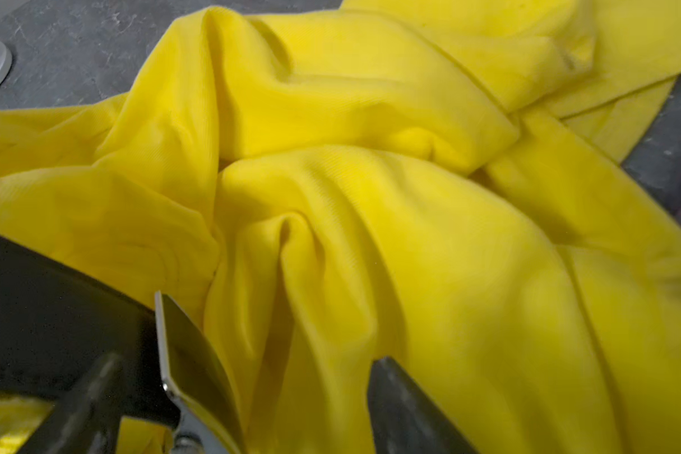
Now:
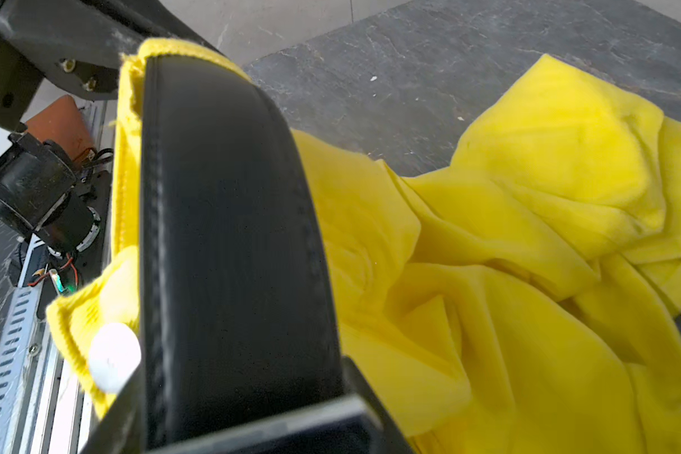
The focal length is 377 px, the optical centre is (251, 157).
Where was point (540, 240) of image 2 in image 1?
[467, 101]
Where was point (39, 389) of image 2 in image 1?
out of view
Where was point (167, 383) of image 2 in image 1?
moved
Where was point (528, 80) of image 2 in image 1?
out of view
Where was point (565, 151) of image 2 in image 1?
out of view
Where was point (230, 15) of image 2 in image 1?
out of view
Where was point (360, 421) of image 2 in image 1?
on the gripper
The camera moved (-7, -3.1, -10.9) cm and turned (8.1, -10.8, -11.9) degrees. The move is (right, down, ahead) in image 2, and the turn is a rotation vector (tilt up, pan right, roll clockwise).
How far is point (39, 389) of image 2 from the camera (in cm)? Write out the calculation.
Match in image 1: out of view, so can't triangulate
Depth by eye ≈ 37.6 cm
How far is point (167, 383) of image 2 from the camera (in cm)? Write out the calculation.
Match in image 1: it moved, so can't triangulate
Depth by eye ≈ 6.0 cm
